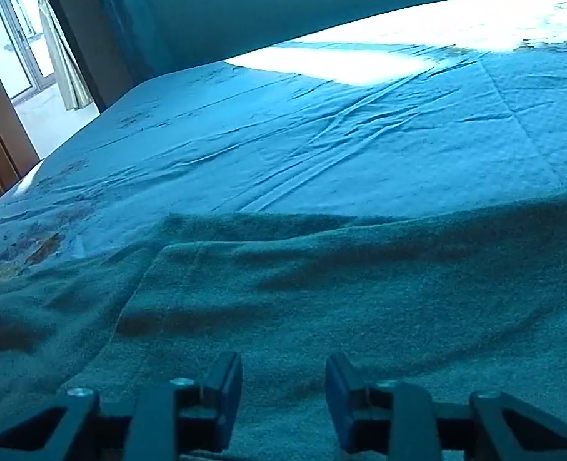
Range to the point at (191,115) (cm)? 78.9
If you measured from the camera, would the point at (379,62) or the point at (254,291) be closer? point at (254,291)
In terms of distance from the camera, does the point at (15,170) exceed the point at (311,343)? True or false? True.
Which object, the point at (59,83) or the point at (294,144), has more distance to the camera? point at (59,83)
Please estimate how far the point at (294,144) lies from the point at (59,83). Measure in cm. 373.7
